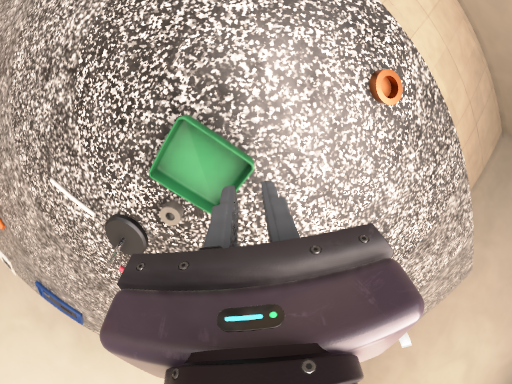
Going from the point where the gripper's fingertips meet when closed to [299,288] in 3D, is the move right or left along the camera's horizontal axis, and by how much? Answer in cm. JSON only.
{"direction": "right", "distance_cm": 1.9}

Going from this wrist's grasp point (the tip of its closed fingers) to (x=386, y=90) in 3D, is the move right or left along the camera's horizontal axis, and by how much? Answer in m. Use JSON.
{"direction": "right", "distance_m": 0.211}

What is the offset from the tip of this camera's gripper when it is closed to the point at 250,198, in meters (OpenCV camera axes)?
(-0.003, 0.009, 0.149)

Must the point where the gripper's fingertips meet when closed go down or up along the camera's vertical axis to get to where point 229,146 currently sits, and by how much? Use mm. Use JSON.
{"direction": "up", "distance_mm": 59}

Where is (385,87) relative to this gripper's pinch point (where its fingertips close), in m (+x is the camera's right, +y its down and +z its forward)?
(0.209, -0.166, 0.072)

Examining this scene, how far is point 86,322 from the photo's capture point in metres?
0.610

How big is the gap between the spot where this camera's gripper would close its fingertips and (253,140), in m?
0.129

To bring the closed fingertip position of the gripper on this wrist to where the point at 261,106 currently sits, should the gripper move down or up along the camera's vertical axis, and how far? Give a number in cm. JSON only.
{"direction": "up", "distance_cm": 11.6}

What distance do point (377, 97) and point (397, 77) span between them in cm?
5.2

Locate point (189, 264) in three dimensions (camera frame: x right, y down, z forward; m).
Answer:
(-0.026, 0.028, 0.070)

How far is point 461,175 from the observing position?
321 mm

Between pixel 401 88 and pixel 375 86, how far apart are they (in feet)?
0.174

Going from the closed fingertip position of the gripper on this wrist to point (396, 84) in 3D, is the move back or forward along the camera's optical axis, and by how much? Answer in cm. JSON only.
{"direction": "forward", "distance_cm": 5.5}

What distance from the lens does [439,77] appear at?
0.853 metres

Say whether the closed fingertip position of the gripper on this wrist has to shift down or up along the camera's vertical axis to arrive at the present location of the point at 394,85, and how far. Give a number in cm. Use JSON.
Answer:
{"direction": "up", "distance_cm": 16.7}

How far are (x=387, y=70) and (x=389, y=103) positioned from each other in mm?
51

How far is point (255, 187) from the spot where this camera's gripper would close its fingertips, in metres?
0.141

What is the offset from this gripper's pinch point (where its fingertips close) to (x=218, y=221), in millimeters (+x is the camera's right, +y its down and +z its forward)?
(-17, 16, -48)

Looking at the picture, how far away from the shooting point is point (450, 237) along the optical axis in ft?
1.424

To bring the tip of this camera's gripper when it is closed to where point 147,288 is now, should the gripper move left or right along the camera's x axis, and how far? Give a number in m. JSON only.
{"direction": "left", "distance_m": 0.035}
